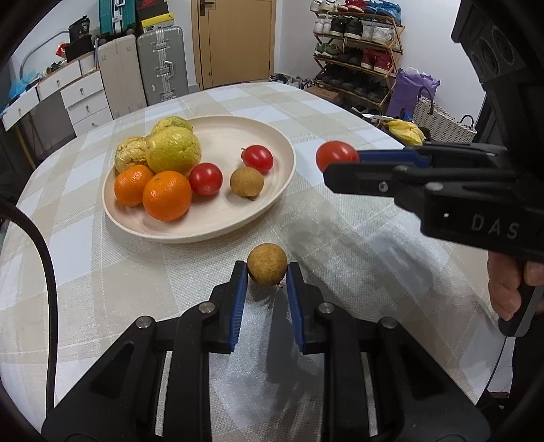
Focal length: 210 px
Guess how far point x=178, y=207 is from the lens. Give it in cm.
The camera is 18.2 cm from point x=178, y=207.
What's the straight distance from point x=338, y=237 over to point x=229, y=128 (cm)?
22.9 cm or so.
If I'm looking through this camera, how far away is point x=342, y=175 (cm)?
The camera is 11.1 cm from point x=342, y=175.
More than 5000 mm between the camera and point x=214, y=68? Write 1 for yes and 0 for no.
0
